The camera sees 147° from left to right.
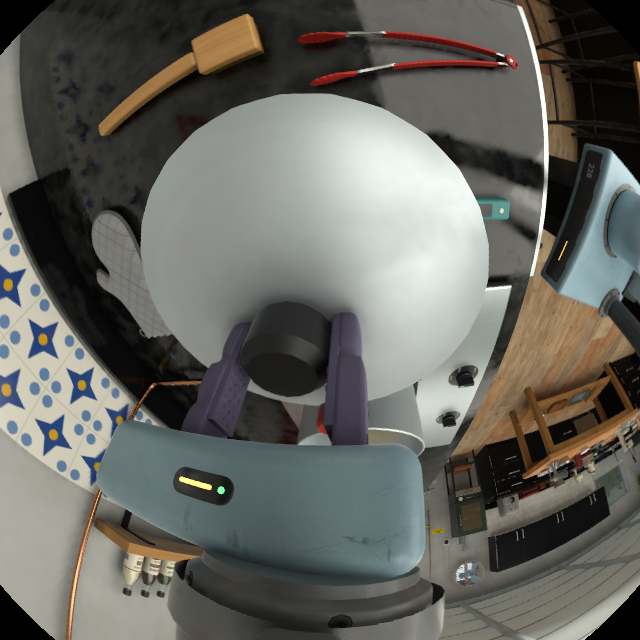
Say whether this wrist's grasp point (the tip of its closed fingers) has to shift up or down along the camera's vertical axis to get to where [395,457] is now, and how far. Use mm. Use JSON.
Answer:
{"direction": "down", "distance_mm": 27}

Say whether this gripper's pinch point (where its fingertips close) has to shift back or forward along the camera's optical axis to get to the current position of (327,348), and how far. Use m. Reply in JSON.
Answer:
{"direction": "back", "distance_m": 0.019}

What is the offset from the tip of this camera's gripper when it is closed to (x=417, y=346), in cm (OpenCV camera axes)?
(4.7, 1.1, 1.1)

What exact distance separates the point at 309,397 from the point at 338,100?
0.565 feet

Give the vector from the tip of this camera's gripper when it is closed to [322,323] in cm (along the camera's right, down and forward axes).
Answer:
(-0.6, -0.2, -1.3)

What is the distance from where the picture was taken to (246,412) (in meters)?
0.696

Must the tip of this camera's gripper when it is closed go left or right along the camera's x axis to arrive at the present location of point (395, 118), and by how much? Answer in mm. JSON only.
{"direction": "right", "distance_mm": 23}

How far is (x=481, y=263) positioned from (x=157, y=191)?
0.549 ft

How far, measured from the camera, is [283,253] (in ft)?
0.325

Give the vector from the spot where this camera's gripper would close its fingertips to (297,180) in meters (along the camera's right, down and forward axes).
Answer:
(-0.015, -0.054, -0.037)

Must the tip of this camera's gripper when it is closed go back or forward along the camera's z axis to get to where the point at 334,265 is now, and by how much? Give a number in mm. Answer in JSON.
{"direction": "back", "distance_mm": 18}

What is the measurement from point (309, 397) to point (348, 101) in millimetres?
172

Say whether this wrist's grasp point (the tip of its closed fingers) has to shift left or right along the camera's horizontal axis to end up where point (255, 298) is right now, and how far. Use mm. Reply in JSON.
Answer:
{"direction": "left", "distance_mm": 37}

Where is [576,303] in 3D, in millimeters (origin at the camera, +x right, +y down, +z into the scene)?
(2129, -137, 1290)

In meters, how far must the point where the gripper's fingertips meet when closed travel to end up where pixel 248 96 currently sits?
0.316

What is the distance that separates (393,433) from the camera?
437mm

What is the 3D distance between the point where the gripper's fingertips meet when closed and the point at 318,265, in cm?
3.2

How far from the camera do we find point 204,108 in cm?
22.4

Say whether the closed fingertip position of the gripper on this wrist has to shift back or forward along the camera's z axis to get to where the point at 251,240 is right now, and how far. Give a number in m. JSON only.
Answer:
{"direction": "back", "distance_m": 0.021}

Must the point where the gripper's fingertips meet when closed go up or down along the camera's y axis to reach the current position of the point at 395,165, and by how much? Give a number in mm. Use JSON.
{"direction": "up", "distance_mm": 61}
